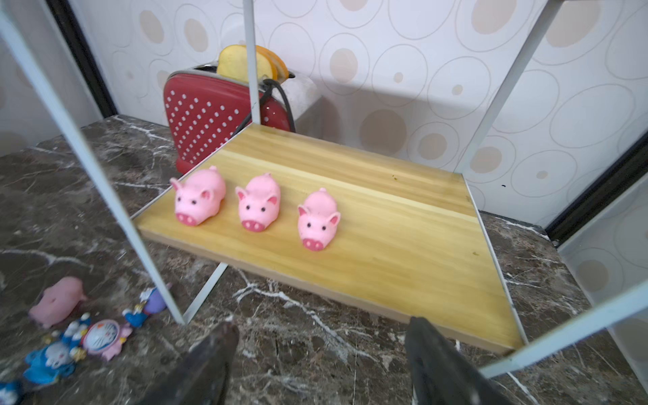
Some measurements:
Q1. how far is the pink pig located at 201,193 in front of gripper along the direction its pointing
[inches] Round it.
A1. 4 inches

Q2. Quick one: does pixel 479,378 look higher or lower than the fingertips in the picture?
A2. Lower

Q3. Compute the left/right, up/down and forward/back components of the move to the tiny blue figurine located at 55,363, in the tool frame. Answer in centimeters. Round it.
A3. Left: 26 centimeters, down: 14 centimeters, forward: 6 centimeters

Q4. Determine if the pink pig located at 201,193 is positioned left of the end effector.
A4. Yes

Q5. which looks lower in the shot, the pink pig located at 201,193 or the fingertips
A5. The fingertips

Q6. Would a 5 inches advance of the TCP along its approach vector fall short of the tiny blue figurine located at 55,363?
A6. No

